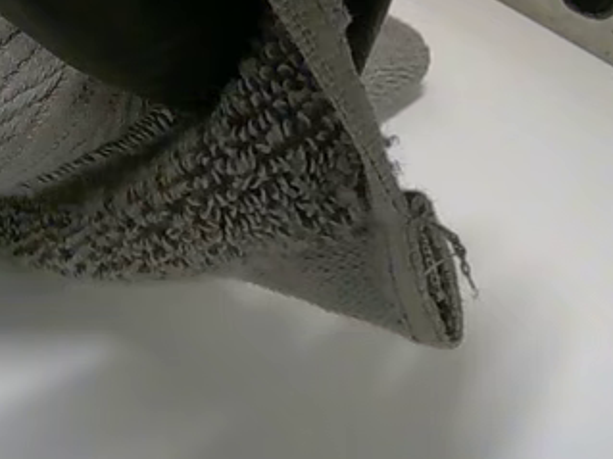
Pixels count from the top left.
The table near x=554, y=392 lies at roughly 33.3 cm from the camera.
Between pixel x=273, y=394 and pixel x=379, y=93, the one that comes first in depth is pixel x=273, y=394.
Along the camera's viewing axis, pixel x=590, y=227 is 43.3 cm out.
Seen from the camera, pixel x=35, y=354 lies at a depth of 26.8 cm.
